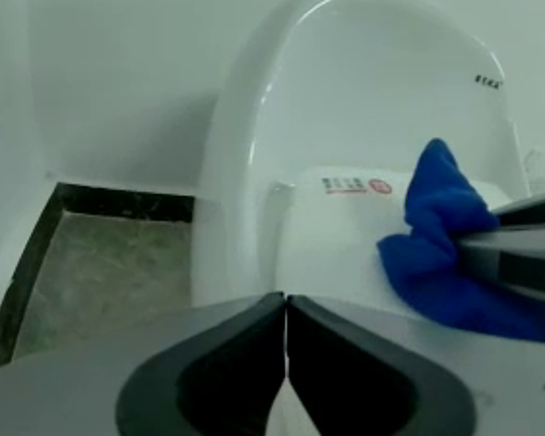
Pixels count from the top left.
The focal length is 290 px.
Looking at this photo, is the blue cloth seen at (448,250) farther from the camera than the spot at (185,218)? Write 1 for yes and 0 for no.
0
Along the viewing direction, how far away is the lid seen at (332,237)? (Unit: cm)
Somewhere near 20.7 cm.
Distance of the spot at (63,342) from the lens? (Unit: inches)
18.9 in.
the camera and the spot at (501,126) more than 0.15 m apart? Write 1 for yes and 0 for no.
1
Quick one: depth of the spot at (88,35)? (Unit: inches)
The camera is 15.7 in from the spot at (88,35).
